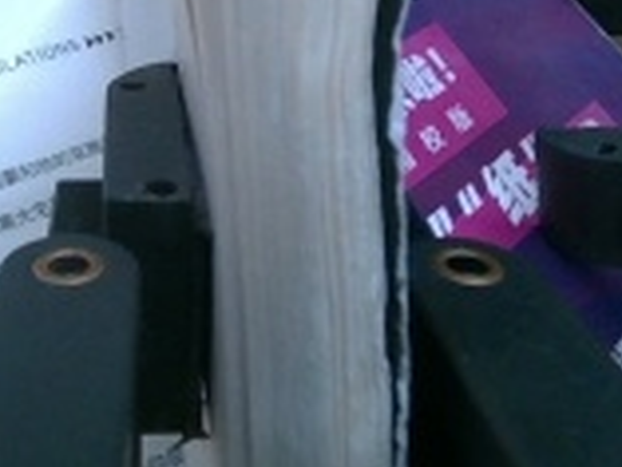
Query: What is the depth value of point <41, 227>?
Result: The range from the camera to point <41, 227> is 128 millimeters.
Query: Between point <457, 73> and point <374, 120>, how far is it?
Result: distance from point <374, 120> to point <457, 73> is roughly 102 millimeters
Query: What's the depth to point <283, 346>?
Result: Point <283, 346> has a depth from the camera of 72 millimeters.
